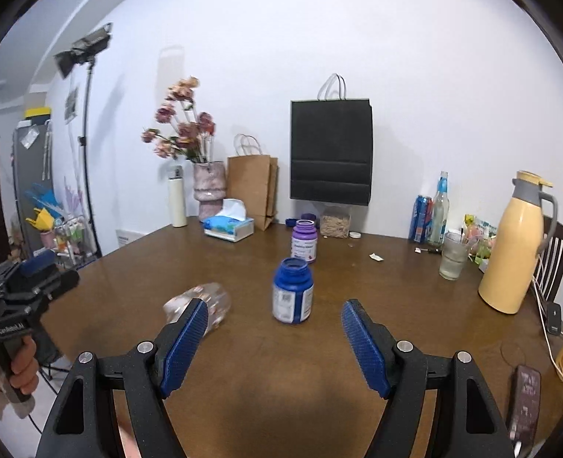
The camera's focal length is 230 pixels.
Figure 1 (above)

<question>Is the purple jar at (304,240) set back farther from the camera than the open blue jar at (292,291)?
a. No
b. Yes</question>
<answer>b.</answer>
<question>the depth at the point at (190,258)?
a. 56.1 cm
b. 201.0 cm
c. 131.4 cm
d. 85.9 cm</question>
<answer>a.</answer>
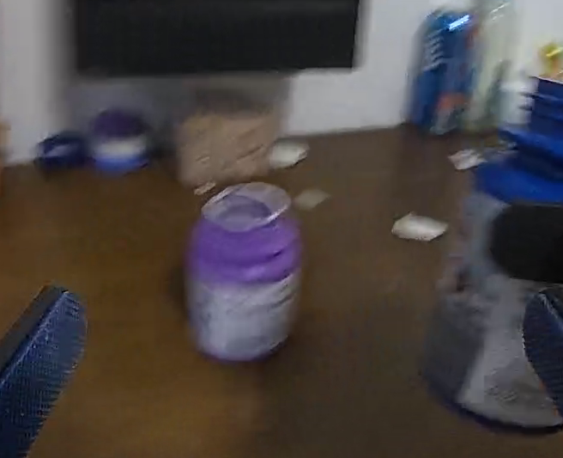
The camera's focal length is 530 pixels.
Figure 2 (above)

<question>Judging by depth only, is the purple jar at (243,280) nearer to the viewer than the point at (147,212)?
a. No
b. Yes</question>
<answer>b.</answer>
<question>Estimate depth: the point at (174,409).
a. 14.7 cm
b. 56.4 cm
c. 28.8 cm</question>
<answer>c.</answer>
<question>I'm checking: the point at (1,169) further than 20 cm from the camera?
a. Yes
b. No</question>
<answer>a.</answer>
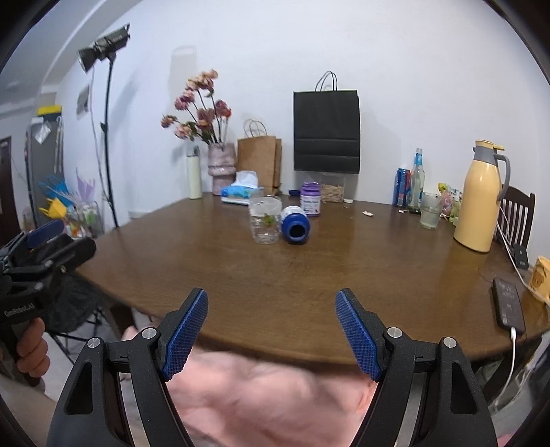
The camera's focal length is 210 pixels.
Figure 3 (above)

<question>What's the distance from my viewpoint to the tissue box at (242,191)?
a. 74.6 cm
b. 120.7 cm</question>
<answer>a.</answer>
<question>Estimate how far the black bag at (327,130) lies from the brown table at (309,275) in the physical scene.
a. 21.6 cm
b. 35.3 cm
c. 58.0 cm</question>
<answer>c.</answer>
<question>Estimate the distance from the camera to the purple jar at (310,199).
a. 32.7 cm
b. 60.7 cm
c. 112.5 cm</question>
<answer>b.</answer>
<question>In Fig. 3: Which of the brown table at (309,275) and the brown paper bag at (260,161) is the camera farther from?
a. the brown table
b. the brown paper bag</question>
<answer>b.</answer>
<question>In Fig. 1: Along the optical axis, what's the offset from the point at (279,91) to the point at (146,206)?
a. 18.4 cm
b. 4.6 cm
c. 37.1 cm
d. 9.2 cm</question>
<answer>c.</answer>
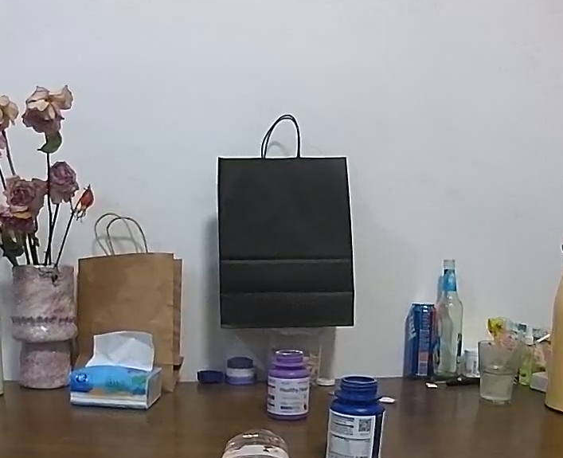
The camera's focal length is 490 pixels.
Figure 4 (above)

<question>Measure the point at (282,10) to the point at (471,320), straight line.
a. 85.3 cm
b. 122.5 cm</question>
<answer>a.</answer>
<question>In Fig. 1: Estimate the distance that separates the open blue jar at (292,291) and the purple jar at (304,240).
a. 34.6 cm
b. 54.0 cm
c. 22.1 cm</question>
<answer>c.</answer>
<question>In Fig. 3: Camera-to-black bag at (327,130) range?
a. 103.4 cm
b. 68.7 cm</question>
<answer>b.</answer>
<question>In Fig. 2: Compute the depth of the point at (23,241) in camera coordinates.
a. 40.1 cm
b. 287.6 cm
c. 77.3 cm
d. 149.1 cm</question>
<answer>a.</answer>
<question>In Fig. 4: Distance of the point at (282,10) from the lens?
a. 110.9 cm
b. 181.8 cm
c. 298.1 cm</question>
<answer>a.</answer>
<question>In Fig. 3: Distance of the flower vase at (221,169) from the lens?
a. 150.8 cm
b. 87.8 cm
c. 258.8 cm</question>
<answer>b.</answer>
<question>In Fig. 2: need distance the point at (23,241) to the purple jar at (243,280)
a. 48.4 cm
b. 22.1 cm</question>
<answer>b.</answer>
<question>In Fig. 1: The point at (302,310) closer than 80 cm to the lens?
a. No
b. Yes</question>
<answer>b.</answer>
